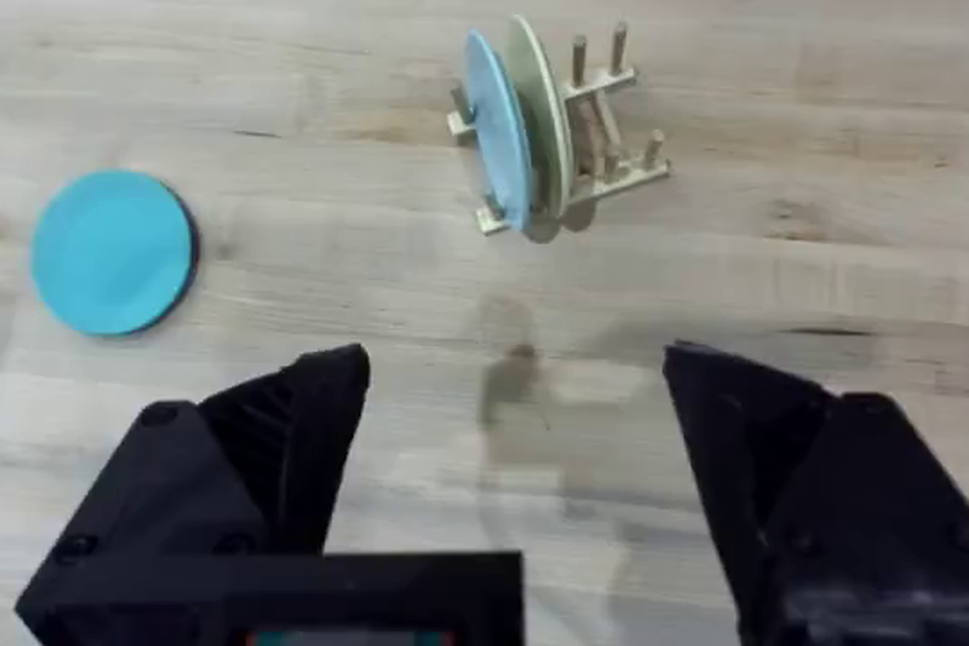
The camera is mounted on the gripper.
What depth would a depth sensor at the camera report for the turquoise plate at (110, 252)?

approx. 456 mm

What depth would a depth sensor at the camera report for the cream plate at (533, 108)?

approx. 343 mm

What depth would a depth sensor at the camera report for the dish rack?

approx. 433 mm

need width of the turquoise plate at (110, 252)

approx. 121 mm

